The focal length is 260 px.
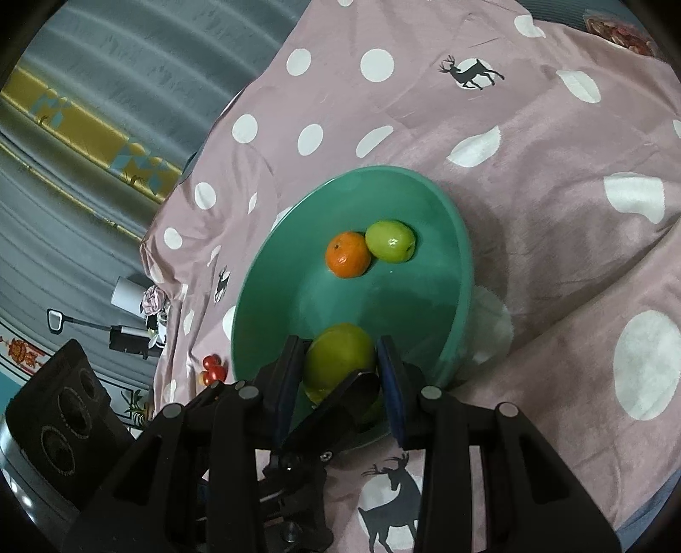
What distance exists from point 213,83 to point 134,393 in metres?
2.531

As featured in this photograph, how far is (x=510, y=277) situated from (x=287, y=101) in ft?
1.742

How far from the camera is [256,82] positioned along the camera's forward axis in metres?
0.456

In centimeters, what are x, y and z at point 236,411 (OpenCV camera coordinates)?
(-3.1, 3.9, 6.5)

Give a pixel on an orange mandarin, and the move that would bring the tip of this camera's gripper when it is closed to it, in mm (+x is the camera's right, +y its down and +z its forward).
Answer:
(347, 254), offset (4, -57, 102)

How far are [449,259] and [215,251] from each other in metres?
0.624

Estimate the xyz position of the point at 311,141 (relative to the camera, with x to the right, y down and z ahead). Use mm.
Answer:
(-59, -266, 458)

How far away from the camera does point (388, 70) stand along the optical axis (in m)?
0.343

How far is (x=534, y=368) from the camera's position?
11.2 centimetres

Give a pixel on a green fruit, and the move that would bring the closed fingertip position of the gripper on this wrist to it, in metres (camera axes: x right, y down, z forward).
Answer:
[390,240], offset (0.038, -0.067, 0.079)

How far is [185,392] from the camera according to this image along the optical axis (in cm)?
44.2

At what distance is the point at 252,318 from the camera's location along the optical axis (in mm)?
235

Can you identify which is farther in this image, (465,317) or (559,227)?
(559,227)

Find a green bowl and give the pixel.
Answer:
[455, 238]

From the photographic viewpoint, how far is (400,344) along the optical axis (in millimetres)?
192

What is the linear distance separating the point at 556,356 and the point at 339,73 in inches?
20.95

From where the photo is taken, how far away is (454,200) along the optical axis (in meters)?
0.209

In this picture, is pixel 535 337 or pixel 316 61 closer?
pixel 535 337

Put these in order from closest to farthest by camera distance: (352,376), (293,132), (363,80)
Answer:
(352,376) → (363,80) → (293,132)

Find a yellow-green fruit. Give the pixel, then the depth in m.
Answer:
(338, 362), 0.106 m

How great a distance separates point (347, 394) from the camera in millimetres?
90
